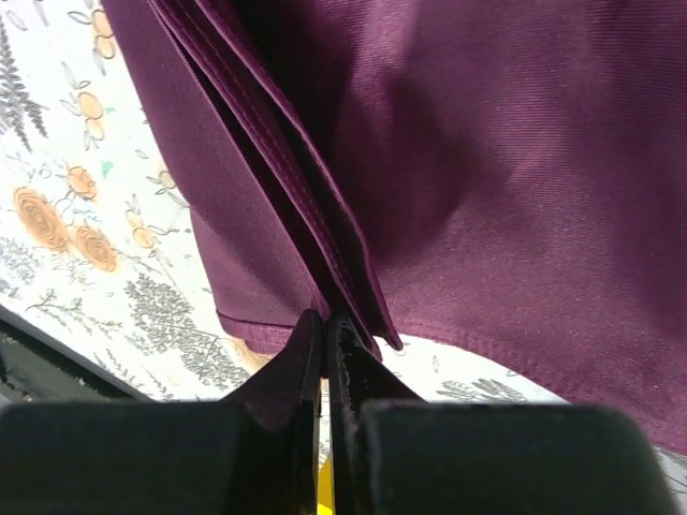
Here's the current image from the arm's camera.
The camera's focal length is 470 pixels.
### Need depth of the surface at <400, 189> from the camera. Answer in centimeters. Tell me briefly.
14.1 cm.

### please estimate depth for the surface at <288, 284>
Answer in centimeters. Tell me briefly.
16.1 cm or so.

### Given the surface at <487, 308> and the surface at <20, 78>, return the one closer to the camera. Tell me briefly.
That would be the surface at <487, 308>.

